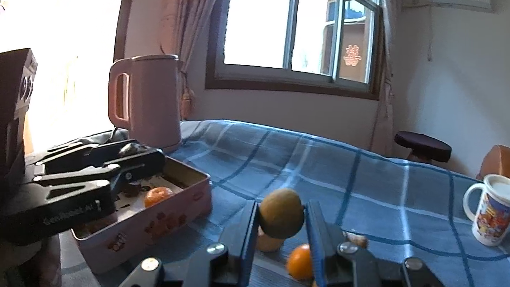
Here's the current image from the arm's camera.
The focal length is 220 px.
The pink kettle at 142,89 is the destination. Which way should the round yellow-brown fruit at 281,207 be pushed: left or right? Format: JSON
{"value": "left"}
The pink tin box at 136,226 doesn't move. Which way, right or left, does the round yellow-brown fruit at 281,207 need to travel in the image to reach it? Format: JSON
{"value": "left"}
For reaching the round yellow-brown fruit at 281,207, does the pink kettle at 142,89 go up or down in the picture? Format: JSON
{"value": "down"}
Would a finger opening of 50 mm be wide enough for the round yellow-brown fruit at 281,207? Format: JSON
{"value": true}
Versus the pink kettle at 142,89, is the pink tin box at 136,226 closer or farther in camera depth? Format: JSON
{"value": "closer"}
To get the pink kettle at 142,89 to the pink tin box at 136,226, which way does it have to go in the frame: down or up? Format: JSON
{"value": "down"}
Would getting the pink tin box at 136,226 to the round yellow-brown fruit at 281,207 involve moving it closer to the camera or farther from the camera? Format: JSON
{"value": "closer"}
